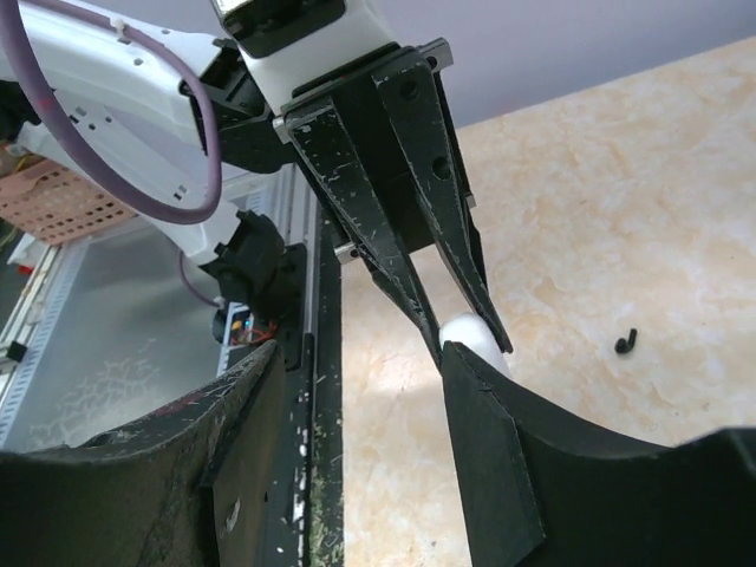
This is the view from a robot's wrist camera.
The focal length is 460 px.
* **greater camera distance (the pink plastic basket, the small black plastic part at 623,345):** the pink plastic basket
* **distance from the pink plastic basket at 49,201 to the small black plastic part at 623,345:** 919 millimetres
